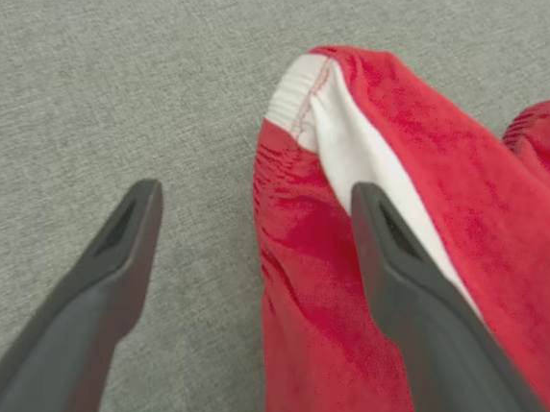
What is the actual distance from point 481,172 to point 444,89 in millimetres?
111

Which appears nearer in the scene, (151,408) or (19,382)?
(19,382)

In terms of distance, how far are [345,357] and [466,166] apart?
5.5 cm

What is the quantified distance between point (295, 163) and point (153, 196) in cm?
4.2

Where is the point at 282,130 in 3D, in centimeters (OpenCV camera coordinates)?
(0.2, -2.1, 12.6)

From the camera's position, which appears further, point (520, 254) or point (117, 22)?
point (117, 22)

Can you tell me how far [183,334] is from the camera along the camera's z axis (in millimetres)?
148

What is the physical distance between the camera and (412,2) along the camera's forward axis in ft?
0.77

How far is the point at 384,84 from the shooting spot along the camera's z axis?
0.12m

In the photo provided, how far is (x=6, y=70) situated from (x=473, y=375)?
0.598 feet

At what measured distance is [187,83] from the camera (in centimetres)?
18.4

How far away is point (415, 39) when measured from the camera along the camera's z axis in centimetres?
22.3

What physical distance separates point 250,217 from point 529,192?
87mm

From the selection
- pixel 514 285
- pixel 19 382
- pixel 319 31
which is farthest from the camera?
pixel 319 31

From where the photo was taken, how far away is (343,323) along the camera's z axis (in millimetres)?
118

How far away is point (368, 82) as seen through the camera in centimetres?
11.9

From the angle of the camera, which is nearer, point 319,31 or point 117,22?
point 117,22

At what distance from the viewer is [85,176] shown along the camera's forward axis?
0.16 meters

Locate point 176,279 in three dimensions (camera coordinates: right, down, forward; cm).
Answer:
(-3.2, 2.4, 15.3)

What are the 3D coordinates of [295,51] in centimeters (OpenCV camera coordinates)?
(0.9, -6.9, 20.3)

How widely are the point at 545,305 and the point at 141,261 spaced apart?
0.09 metres

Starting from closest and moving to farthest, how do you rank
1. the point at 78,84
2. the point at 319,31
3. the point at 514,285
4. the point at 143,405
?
1. the point at 514,285
2. the point at 143,405
3. the point at 78,84
4. the point at 319,31

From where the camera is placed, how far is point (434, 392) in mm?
69
